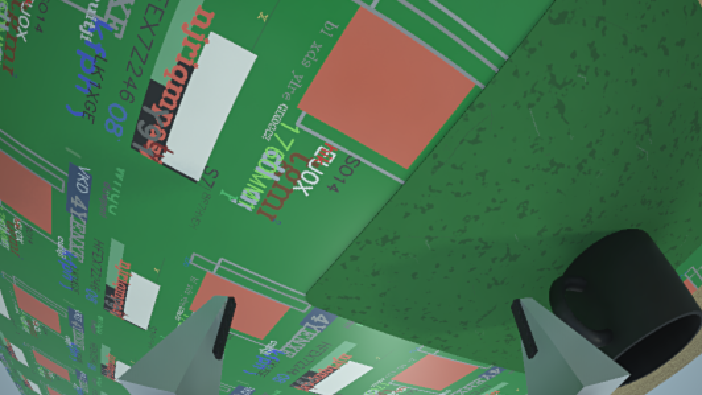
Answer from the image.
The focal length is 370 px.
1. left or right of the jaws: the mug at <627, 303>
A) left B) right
B)
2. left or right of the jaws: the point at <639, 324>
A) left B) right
B)
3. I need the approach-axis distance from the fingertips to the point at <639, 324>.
0.009 metres
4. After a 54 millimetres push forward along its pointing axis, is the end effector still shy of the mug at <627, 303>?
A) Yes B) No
B)
